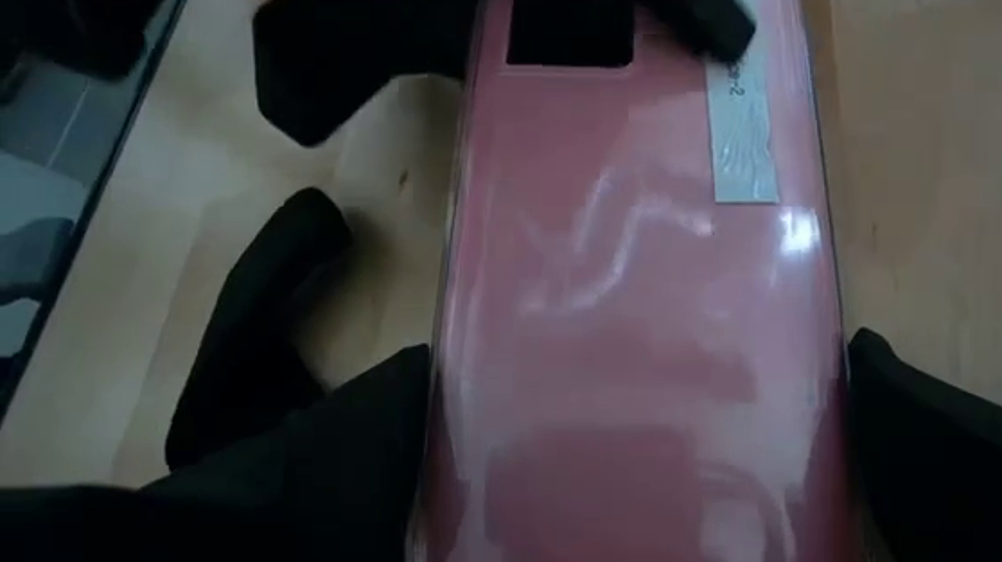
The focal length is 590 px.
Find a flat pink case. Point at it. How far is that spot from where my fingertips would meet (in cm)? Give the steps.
Where the fingertips would meet: at (630, 372), depth ≈ 10.9 cm
Flat pink case: at (634, 307), depth ≈ 10.4 cm
Ahead = object depth − fingertip depth = 10.4 − 10.9 = -0.5 cm
Right of the fingertips ≈ 0.0 cm
Down from the fingertips ≈ -1.2 cm
Straight-line distance = √(ahead² + right² + down²) = √((-0.5)² + 0.0² + (-1.2)²) = 1.3 cm
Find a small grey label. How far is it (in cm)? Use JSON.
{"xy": [744, 137], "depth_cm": 11.6}
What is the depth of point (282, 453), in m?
0.065
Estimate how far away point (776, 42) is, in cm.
12.5
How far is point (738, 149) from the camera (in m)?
0.115
